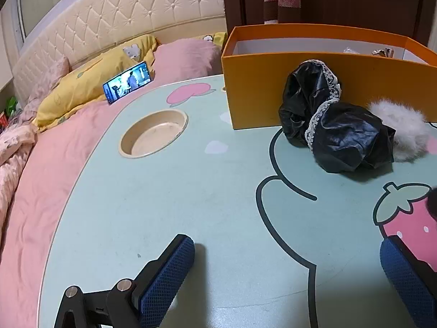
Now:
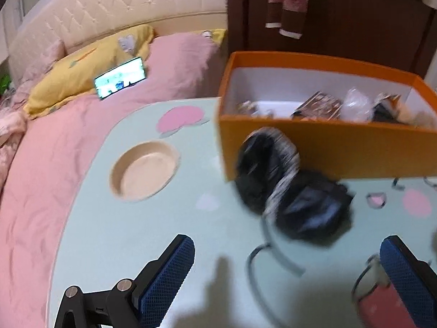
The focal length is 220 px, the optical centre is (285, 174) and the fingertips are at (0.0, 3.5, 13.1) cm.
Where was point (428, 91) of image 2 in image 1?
[420, 48]
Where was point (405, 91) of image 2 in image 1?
[398, 50]
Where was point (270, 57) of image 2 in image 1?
[268, 29]
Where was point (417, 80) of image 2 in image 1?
[409, 41]
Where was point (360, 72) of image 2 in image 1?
[353, 37]
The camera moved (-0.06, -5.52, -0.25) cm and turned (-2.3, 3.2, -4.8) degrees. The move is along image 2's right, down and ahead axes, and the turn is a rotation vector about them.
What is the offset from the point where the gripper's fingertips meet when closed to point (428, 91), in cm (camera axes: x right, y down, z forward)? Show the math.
In image 1: (420, 48)
Lens distortion: too large to triangulate
Depth by eye ~ 22.0 cm
Right of the camera ~ 18.1 cm
Down from the camera ~ -10.3 cm
From the fingertips = (right, down, depth) - fingertips = (18.1, -10.3, 22.0) - (0.0, 3.5, 13.1) = (18.1, -13.8, 8.9) cm
Is that point where the fingertips would close? no
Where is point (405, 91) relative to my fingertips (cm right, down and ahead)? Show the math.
In image 1: (398, 50)
Lens distortion: too large to triangulate
Depth by eye ~ 25.7 cm
Right of the camera ~ 16.7 cm
Down from the camera ~ -11.5 cm
From the fingertips = (right, down, depth) - fingertips = (16.7, -11.5, 25.7) - (0.0, 3.5, 13.1) = (16.7, -15.0, 12.6) cm
Is that point where the fingertips would close? no
